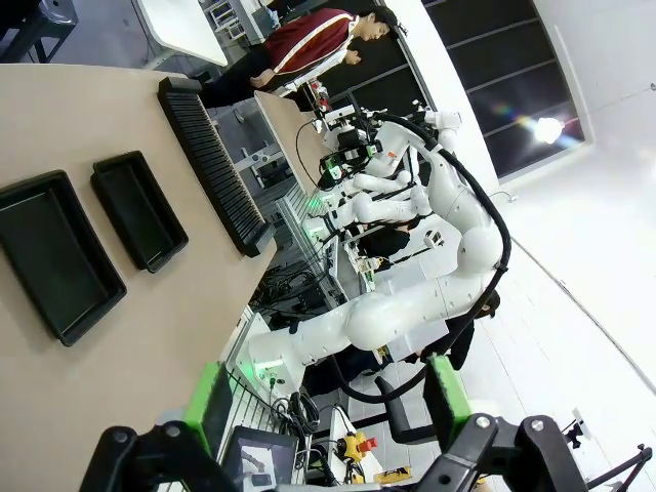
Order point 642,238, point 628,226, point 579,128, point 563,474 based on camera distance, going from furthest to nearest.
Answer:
1. point 579,128
2. point 628,226
3. point 642,238
4. point 563,474

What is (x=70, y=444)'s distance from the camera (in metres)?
0.283

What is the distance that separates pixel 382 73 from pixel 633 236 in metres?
3.223

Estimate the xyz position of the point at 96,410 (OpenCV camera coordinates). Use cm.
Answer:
(-26.9, 18.6, 34.1)

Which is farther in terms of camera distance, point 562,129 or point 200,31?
point 562,129

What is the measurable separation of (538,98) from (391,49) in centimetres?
192.9

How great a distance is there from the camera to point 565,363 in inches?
76.99

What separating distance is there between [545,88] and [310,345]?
4516 millimetres

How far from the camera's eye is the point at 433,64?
384.3 cm

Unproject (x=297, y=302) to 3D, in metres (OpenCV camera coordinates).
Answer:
(-0.208, 0.350, 2.439)

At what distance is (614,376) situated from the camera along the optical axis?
64.61 inches

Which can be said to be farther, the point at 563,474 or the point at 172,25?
the point at 172,25

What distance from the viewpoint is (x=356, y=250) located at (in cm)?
288.6

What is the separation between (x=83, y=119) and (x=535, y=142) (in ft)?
15.571

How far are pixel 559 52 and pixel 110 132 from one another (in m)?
4.891

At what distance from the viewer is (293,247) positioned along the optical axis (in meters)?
2.220

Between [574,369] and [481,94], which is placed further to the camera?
[481,94]

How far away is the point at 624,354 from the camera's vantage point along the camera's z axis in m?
1.693

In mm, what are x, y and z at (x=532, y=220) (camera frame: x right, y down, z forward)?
(2072, -299, 3373)

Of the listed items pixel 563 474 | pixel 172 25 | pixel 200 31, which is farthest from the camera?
pixel 200 31

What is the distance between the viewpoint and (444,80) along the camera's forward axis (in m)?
3.896

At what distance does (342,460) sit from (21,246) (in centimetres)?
108.0

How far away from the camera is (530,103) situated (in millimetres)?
3833
